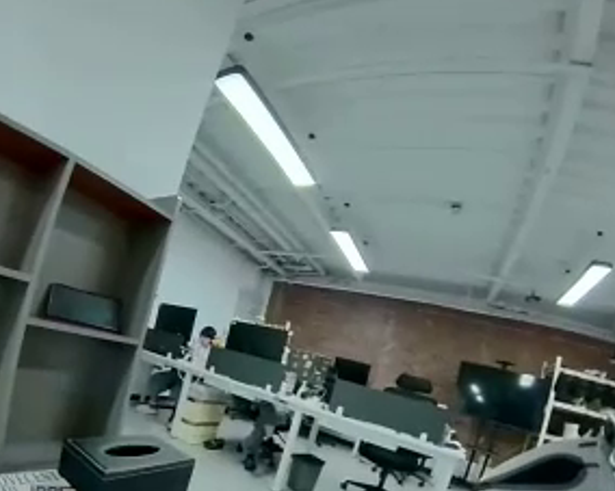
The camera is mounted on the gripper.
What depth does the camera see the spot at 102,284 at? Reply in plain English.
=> In this image, the depth of the spot at 102,284 is roughly 63.2 centimetres.
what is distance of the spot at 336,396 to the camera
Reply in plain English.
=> In camera coordinates, the spot at 336,396 has a depth of 230.5 centimetres.
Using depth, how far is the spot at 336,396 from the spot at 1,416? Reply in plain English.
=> A string stretched from the spot at 336,396 to the spot at 1,416 would measure 229.3 centimetres.
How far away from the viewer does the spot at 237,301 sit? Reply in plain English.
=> The spot at 237,301 has a depth from the camera of 510.9 centimetres.
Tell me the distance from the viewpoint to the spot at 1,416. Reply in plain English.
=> The spot at 1,416 is at a depth of 30.8 centimetres.
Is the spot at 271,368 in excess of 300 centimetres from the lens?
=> No
